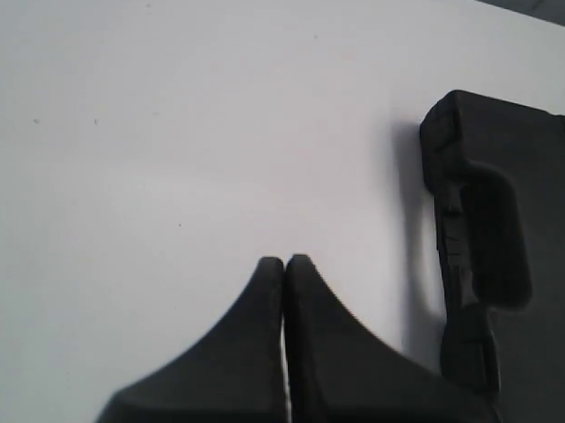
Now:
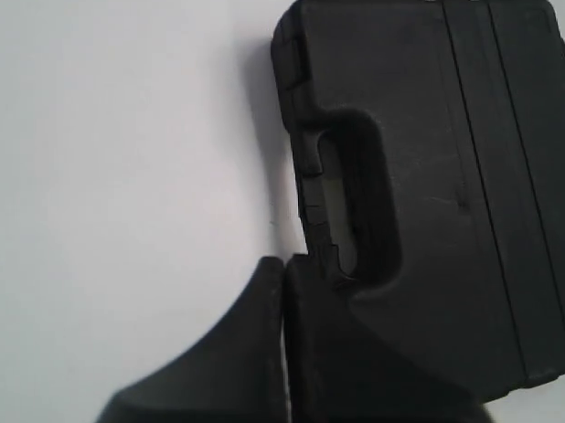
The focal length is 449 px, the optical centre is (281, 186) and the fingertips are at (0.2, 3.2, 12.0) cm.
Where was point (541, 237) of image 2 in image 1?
out of view
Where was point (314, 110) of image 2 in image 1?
[462, 162]
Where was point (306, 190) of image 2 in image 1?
[446, 225]
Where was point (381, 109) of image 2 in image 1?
[515, 175]
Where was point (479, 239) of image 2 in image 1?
out of view
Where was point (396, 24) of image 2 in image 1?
[527, 122]
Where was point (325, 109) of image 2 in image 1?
[472, 162]
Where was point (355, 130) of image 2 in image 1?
[492, 187]
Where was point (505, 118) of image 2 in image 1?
out of view
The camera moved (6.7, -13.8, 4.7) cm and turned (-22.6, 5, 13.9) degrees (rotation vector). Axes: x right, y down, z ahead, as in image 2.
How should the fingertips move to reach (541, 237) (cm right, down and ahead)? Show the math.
Same point in image 1: out of view, so can't triangulate
Depth ≈ 29.4 cm
Right of the camera ≈ 16.8 cm
Down from the camera ≈ 3.3 cm
From the fingertips = (right, down, depth) − fingertips = (16.8, 3.3, 29.4) − (0.2, 3.2, 12.0) = (16.6, 0.1, 17.4) cm
Is that point where the fingertips would close? no
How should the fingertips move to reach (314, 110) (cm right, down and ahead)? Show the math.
Same point in image 1: (462, 162)
Lens distortion: small
Corrected for the turn = (462, 162) rotated by (22.6, -5, -13.9) degrees = (403, -69)
Parallax in y = -69 − 110 = -179 px
Pixels from centre = -69 − 186 = -255 px
Depth = (focal length × move down − pixels from centre × move ahead) / parallax = (449 × (-13.8) − (-255) × 4.7) / (-179) = (-6196.2 − (-1198.5)) / (-179) = -4997.7 / (-179) = 27.9 cm
Right of the camera = (x − centre x) × depth / focal length = (314 − 281) × 27.9 / 449 = 2.1 cm
Down from the camera = (y − centre y) × depth / focal length = (110 − 186) × 27.9 / 449 = -4.7 cm
From the fingertips = (right, down, depth) − fingertips = (2.1, -4.7, 27.9) − (0.2, 3.2, 12.0) = (1.9, -7.9, 15.9) cm
Is that point where the fingertips would close? no
